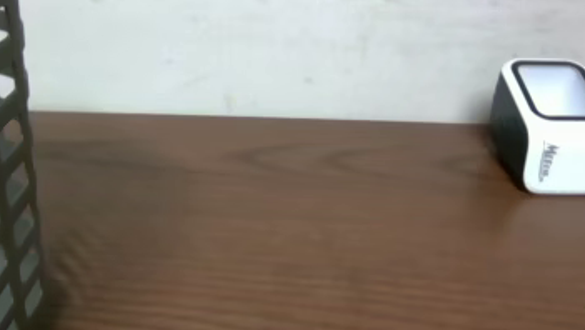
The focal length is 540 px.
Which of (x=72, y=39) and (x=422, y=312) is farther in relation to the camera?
(x=72, y=39)

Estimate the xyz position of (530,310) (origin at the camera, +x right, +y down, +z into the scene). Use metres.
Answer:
(0.157, 0.097, 0.358)

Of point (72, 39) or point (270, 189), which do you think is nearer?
point (270, 189)

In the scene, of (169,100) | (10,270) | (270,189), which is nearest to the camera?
(10,270)

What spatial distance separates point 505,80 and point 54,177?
427 millimetres

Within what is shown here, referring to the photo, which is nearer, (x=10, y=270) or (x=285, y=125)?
(x=10, y=270)

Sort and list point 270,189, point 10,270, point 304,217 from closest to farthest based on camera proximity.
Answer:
1. point 10,270
2. point 304,217
3. point 270,189

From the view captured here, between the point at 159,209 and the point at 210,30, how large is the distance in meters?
0.224

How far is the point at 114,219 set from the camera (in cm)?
43.2

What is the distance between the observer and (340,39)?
0.584 meters

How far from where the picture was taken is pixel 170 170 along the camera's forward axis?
505 mm

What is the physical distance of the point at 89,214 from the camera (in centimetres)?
43.6

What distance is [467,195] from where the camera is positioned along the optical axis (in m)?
0.486

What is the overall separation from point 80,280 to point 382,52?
38.6 centimetres

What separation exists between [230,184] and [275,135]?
0.364 ft

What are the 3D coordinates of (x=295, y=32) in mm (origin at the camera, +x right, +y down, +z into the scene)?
(3, -138, 581)

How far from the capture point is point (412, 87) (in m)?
0.607

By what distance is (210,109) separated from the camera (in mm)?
619

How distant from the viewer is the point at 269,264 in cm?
38.8

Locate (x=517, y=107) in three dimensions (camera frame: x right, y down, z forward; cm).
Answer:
(19.8, -5.0, 49.2)

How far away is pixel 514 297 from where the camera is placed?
369 mm

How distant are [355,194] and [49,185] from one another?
273 mm

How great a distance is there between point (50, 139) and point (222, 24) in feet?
0.707
